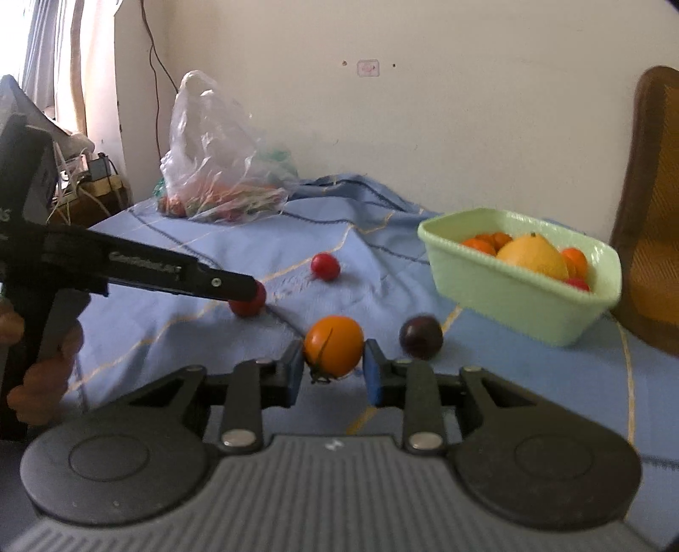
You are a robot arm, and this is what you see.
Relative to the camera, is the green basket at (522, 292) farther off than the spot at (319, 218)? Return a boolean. false
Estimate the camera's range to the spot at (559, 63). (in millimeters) 222 mm
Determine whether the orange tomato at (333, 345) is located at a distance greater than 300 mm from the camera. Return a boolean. false
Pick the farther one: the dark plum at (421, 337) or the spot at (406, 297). the spot at (406, 297)
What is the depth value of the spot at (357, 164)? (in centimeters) 45.3 cm
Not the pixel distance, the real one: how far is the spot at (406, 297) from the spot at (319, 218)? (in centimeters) 20.1 cm
